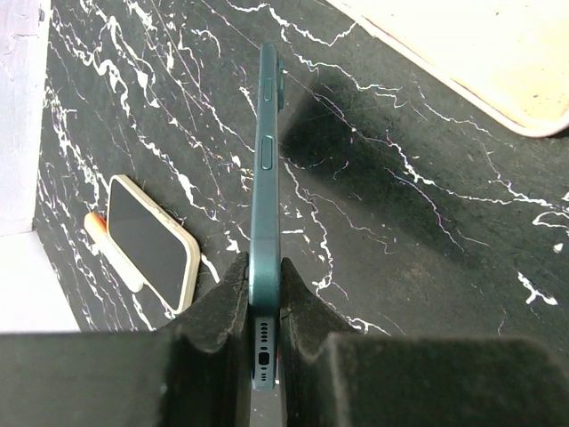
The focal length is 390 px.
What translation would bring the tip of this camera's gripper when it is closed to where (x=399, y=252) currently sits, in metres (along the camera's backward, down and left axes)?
(-0.041, 0.000, -0.064)

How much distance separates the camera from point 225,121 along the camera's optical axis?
0.27 metres

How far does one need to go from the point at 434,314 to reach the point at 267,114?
120 millimetres

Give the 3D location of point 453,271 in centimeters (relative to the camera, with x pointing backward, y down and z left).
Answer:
(-17.3, 2.6, -7.5)

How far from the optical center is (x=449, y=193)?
0.557 feet

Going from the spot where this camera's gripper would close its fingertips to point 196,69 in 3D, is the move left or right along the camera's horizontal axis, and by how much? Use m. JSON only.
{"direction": "left", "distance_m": 0.057}

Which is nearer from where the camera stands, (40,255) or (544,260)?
(544,260)

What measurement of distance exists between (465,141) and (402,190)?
3.5 cm

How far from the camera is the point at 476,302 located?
16.8 centimetres

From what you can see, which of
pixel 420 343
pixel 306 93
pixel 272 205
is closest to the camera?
pixel 420 343

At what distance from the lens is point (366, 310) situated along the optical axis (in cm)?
20.8

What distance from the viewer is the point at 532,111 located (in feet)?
0.47

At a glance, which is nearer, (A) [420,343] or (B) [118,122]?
(A) [420,343]

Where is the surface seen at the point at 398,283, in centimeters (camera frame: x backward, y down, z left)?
(-19.3, 3.5, -5.7)

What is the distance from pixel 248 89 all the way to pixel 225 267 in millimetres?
130

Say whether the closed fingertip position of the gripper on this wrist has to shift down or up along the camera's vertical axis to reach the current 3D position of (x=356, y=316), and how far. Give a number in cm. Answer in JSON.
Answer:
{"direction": "down", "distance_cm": 3.8}

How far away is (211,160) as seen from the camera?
284mm

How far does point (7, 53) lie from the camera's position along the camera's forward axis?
496 millimetres

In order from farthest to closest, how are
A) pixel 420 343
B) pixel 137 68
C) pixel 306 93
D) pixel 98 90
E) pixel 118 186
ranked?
pixel 98 90
pixel 118 186
pixel 137 68
pixel 306 93
pixel 420 343

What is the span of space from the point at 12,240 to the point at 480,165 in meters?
0.79

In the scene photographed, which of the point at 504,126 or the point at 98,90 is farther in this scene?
the point at 98,90

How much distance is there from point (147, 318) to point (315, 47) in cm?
32.0

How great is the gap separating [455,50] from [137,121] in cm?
28.4

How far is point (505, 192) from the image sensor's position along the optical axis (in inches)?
6.08

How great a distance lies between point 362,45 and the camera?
188 mm

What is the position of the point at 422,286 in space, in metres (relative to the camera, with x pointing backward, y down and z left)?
(-0.184, 0.035, -0.065)

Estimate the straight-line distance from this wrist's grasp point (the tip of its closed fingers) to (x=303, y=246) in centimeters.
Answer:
8.5
